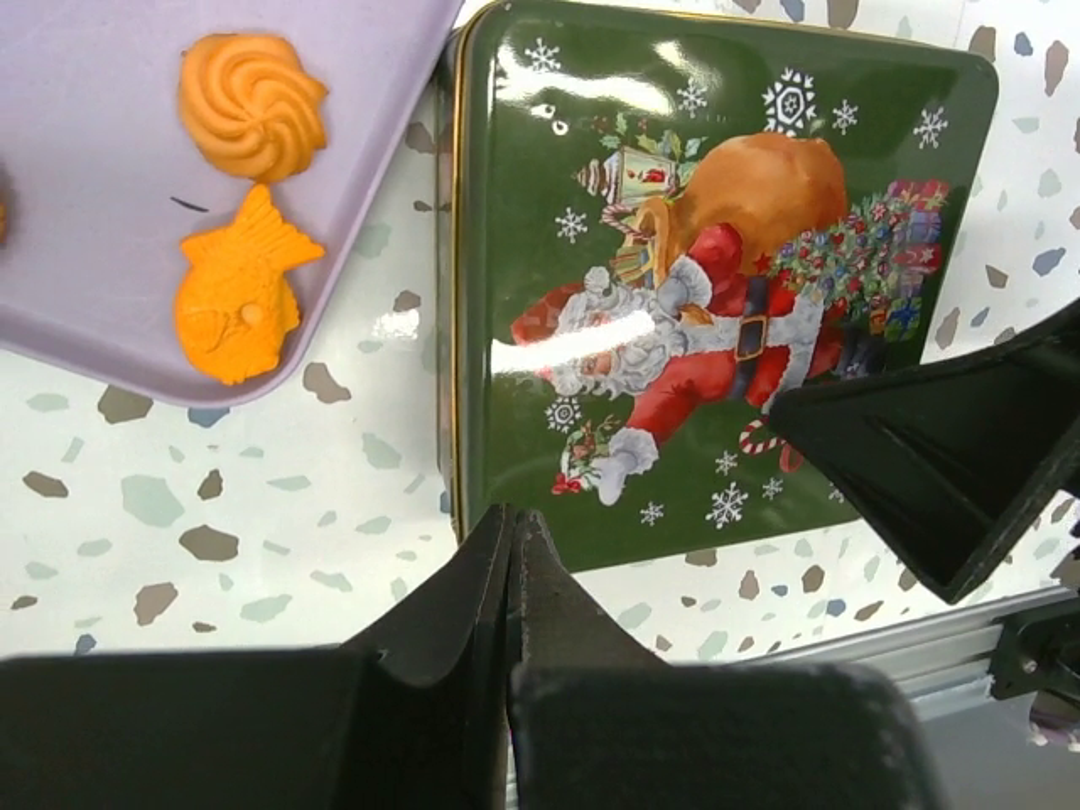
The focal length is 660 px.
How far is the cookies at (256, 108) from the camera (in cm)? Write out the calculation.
Actual size ≈ 4.0 cm
Opposite edges: (178, 108), (323, 108)
Apparent size = 323 − 178 = 145 px
Distance = focal length × actual size / apparent size = 660 × 4.0 / 145 = 18.2 cm
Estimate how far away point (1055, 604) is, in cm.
43.3
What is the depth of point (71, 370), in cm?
20.2
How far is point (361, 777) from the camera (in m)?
0.038
